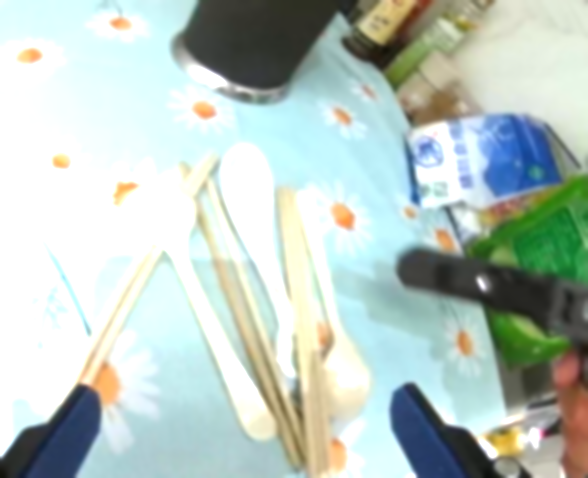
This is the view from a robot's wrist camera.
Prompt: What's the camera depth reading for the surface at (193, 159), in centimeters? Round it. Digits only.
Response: 24

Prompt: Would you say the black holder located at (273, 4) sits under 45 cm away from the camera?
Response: yes

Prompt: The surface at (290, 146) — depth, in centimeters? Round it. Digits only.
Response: 30

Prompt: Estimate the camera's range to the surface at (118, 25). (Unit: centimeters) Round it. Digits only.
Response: 28

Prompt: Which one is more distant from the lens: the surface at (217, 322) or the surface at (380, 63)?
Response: surface at (380, 63)

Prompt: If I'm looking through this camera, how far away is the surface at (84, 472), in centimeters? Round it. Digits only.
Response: 12

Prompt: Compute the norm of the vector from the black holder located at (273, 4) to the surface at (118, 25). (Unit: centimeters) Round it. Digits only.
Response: 15

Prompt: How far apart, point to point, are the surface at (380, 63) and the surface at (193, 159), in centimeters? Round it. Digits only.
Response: 39

